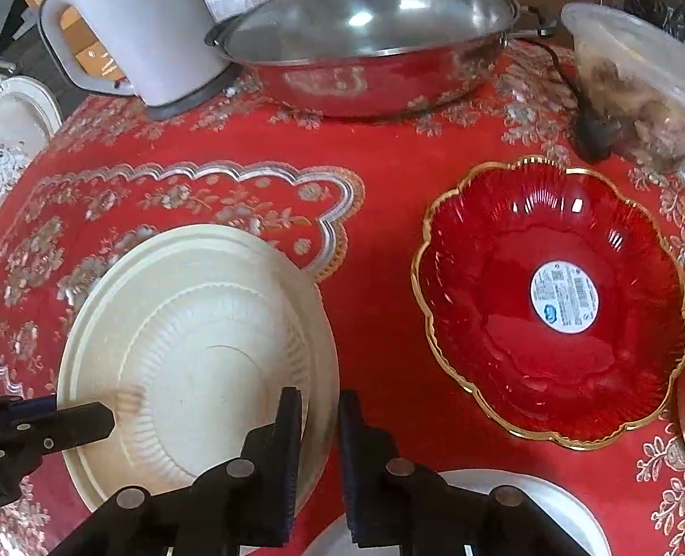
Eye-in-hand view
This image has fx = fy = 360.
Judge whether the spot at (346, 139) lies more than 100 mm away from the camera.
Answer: yes
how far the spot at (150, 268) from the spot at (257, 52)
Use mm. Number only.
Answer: 237
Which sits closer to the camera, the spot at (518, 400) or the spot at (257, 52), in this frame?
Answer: spot at (518, 400)
